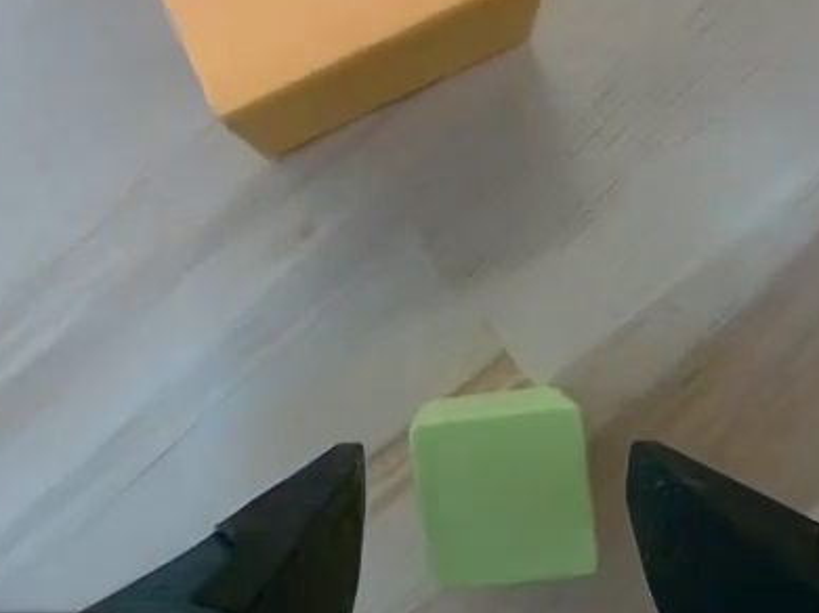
Query: Would pushing the green cube near x=498, y=485 to the right, as seen from the camera, move it toward the orange block near x=345, y=36?
Result: No.
Query: If the arm must grab whichever item is horizontally nearer the right edge of the image, which does it take, the orange block near x=345, y=36 or the green cube near x=498, y=485?
Result: The green cube.
